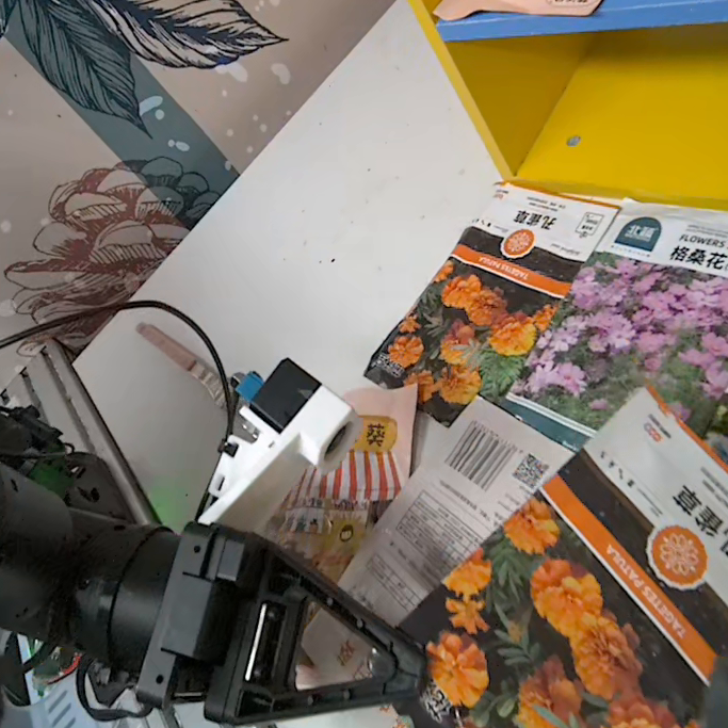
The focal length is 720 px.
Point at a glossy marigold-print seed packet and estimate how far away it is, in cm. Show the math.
Pixel: (455, 350)
Endpoints: (418, 402), (568, 198)
Size in pixels = sqrt((568 - 418)^2 + (402 - 198)^2) = 253 px
True size ≈ 16.8 cm
Depth = focal length * true size / size in pixels = 720 * 16.8 / 253 = 47.8 cm
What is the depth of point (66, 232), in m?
0.770
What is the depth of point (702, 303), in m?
0.392
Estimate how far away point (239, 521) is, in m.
0.329
